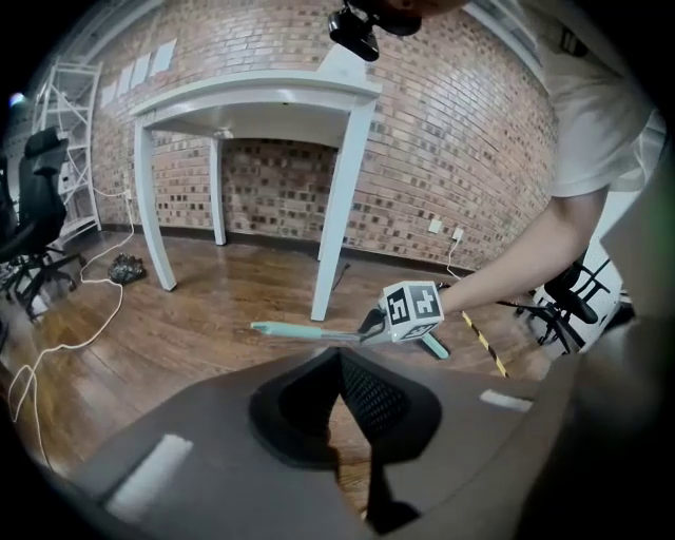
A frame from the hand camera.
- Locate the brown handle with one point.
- The camera can't see the brown handle from here.
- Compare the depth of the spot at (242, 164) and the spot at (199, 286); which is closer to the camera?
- The spot at (199, 286).
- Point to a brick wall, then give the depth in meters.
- (454, 138), 0.736 m
